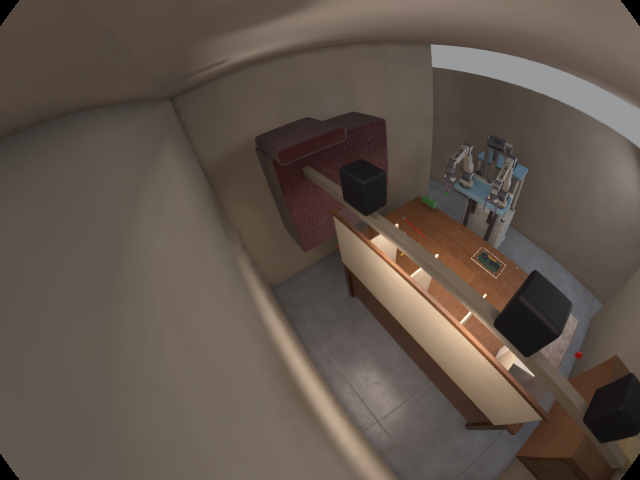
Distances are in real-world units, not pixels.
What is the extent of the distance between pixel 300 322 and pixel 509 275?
77.04 inches

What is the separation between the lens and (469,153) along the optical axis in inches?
56.81

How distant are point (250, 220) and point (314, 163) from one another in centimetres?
88.5

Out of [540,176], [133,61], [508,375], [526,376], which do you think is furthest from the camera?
[540,176]

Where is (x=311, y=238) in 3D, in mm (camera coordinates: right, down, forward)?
(-65, -11, 1768)

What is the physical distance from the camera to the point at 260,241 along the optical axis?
7.165 ft

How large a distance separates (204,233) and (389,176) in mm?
2428

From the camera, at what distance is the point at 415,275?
1.056 m

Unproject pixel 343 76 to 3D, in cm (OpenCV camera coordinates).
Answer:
(19.9, -138.7, 162.3)

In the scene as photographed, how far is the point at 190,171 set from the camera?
0.879 m

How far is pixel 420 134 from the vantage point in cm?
247.3

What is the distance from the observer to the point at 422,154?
269.9cm

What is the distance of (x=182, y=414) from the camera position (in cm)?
11.8

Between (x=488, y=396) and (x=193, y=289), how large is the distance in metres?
1.256

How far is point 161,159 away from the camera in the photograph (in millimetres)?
449

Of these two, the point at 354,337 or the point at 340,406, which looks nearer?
the point at 340,406

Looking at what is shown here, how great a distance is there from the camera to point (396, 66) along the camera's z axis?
5.801ft

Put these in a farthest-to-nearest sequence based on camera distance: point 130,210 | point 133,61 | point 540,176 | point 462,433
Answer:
point 540,176 > point 462,433 > point 130,210 > point 133,61

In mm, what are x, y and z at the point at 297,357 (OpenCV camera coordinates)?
(-113, 589, 1057)

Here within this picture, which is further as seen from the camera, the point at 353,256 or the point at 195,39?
the point at 353,256

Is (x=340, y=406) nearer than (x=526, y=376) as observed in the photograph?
No

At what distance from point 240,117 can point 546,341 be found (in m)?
1.955

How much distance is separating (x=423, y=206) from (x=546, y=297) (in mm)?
1743
